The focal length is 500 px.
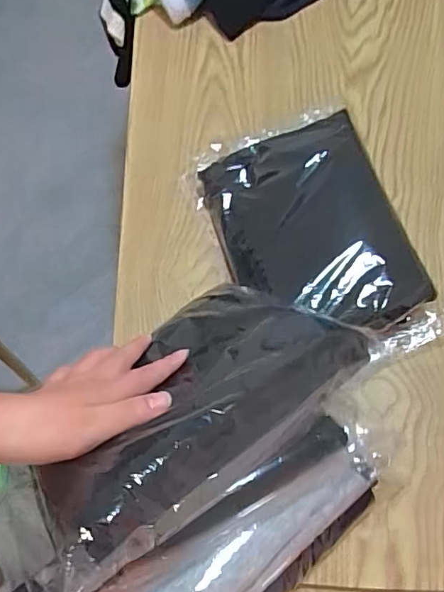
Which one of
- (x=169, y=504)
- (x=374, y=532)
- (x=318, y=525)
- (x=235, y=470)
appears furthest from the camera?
(x=374, y=532)

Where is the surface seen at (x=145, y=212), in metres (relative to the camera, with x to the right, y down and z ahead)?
(-0.088, -0.078, 0.639)

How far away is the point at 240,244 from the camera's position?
56.3 centimetres

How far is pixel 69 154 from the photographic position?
5.738 ft

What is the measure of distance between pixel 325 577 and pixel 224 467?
0.22 metres

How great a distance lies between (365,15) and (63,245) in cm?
102.0

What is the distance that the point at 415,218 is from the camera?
2.014 ft

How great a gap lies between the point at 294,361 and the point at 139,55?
534mm

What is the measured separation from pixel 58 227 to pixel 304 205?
3.807 ft

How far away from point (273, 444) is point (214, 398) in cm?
5.3

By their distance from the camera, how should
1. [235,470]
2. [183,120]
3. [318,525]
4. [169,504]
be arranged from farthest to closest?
[183,120], [318,525], [235,470], [169,504]

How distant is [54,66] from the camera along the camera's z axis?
1879 mm

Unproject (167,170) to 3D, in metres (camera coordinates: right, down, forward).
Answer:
(-0.063, -0.124, 0.657)

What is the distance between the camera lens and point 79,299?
1.42 meters

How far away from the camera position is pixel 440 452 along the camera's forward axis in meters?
0.47

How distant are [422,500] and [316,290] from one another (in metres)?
0.23

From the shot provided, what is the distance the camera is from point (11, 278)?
1.52 m

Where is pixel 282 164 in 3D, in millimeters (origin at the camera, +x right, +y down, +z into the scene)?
(63, -116, 585)

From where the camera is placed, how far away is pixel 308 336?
368 millimetres

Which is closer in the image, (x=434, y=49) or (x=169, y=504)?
(x=169, y=504)

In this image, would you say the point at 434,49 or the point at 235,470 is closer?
the point at 235,470

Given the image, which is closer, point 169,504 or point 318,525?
point 169,504

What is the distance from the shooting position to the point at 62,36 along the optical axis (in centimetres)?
192.0
